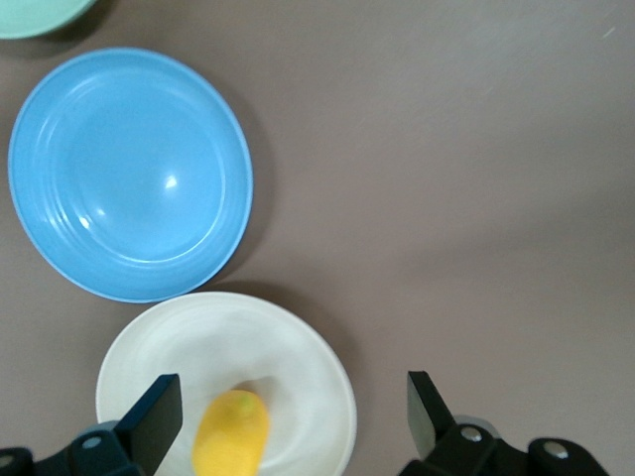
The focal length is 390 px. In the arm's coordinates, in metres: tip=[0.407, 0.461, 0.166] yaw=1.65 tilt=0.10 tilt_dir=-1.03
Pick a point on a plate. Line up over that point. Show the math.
Plate: pixel (131, 178)
Going straight down, the gripper lands at: (323, 277)
Offset right in the picture ~ -0.157 m
Offset up in the picture ~ 0.086 m
Picture right, in the arm's axes = (cos(yaw), sin(yaw)) = (cos(1.65), sin(1.65)) = (-0.079, 0.997)
Picture up, in the arm's axes = (-sin(yaw), cos(yaw)) = (-0.997, -0.079)
Move = offset right * picture right + offset up * picture up = -0.157 * (-0.079, 0.997) + 0.086 * (-0.997, -0.079) = (-0.073, -0.163) m
Target = tip + move = (0.407, 0.461) + (-0.073, -0.163) = (0.334, 0.298) m
Distance to move = sqrt((-0.073)**2 + (-0.163)**2) = 0.179 m
Lined up before moving (within 0.02 m)? 0.179 >= 0.02, so no
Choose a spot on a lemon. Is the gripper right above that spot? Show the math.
Lemon: pixel (230, 440)
Going straight down, the gripper lands at: (323, 277)
Offset right in the picture ~ -0.067 m
Offset up in the picture ~ -0.112 m
Picture right, in the arm's axes = (cos(yaw), sin(yaw)) = (cos(1.65), sin(1.65)) = (-0.079, 0.997)
Picture up, in the arm's axes = (-sin(yaw), cos(yaw)) = (-0.997, -0.079)
Move = offset right * picture right + offset up * picture up = -0.067 * (-0.079, 0.997) + (-0.112) * (-0.997, -0.079) = (0.117, -0.058) m
Target = tip + move = (0.407, 0.461) + (0.117, -0.058) = (0.524, 0.403) m
Distance to move = sqrt(0.117**2 + (-0.058)**2) = 0.131 m
Lined up (within 0.02 m)? 0.131 >= 0.02, so no
